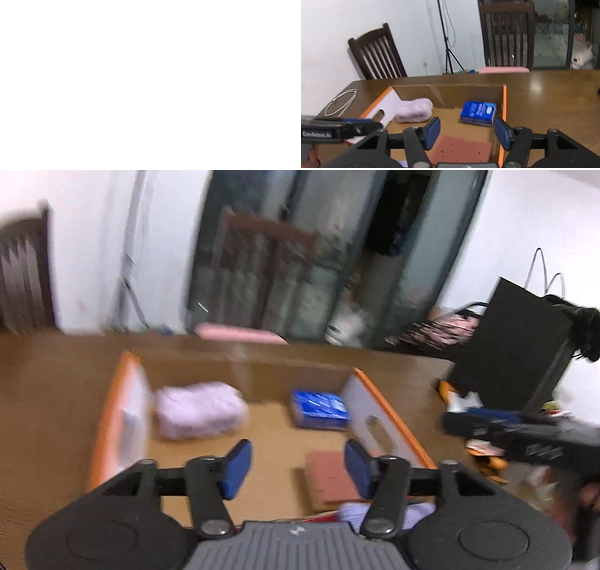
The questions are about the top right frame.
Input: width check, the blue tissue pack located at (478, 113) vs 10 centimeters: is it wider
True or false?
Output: false
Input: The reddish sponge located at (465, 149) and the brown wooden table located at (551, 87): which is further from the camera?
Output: the brown wooden table
